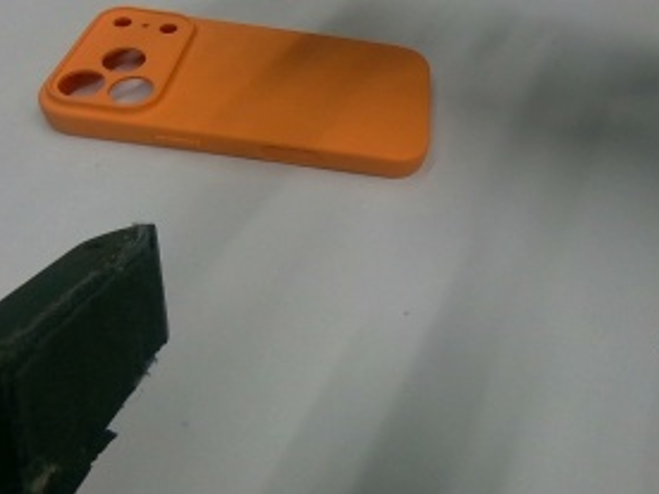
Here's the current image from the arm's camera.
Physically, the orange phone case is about 0.150 metres in length.
